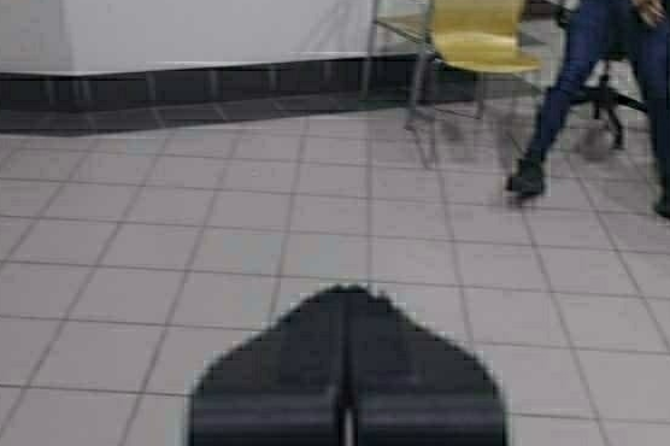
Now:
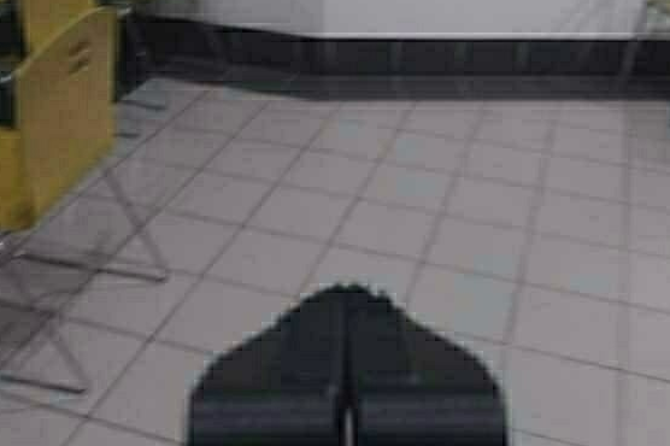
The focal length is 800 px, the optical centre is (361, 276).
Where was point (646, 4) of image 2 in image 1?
[373, 23]
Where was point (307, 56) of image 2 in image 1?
[61, 95]
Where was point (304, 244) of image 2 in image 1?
[71, 269]
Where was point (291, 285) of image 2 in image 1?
[59, 307]
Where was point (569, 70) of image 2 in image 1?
[314, 89]
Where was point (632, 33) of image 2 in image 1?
[365, 52]
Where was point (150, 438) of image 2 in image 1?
out of view
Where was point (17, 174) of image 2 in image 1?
out of view
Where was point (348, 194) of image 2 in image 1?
[112, 219]
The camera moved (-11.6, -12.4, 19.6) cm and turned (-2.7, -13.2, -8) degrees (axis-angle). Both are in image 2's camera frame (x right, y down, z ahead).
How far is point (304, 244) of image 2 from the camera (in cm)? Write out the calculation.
In image 1: (71, 269)
Lens distortion: small
Without the rotation = (71, 269) rotated by (2.7, 13.2, 8) degrees = (272, 207)
Shift in y = 207 - 244 = -37 px
Pixels from centre = 207 - 276 = -69 px
Depth = (focal length * move down - pixels from centre * move ahead) / shift = (800 * (-12.4) - (-69) * 19.6) / (-37) = (-9920 - (-1352.4)) / (-37) = -8567.6 / (-37) = 231.6 cm
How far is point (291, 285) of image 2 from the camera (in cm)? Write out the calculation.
In image 1: (59, 307)
Lens distortion: small
Without the rotation = (59, 307) rotated by (2.7, 13.2, 8) degrees = (257, 241)
Shift in y = 241 - 285 = -44 px
Pixels from centre = 241 - 276 = -35 px
Depth = (focal length * move down - pixels from centre * move ahead) / shift = (800 * (-12.4) - (-35) * 19.6) / (-44) = (-9920 - (-686)) / (-44) = -9234 / (-44) = 209.9 cm
